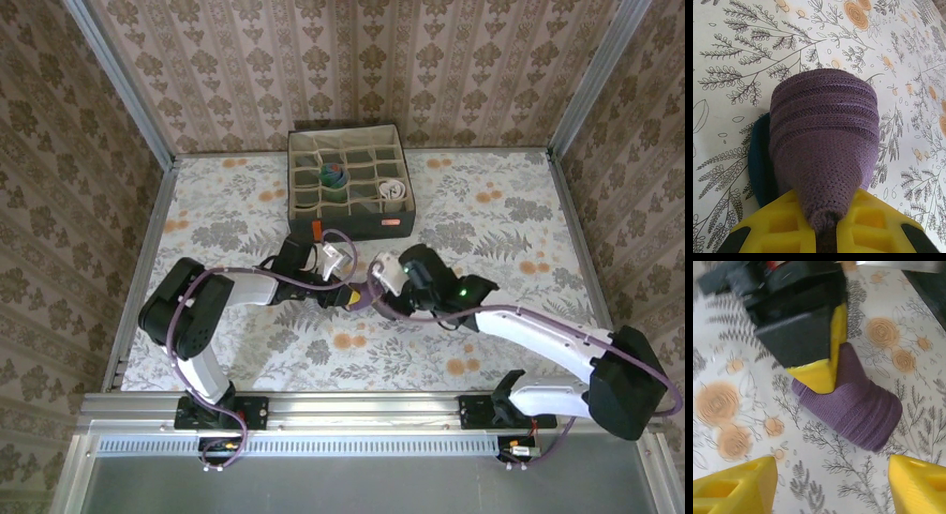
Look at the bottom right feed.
Judging by eye, the purple roll near (860, 409) is 15.6 cm from the camera.
With the gripper as reference, the purple roll near (860, 409) sits to the right.
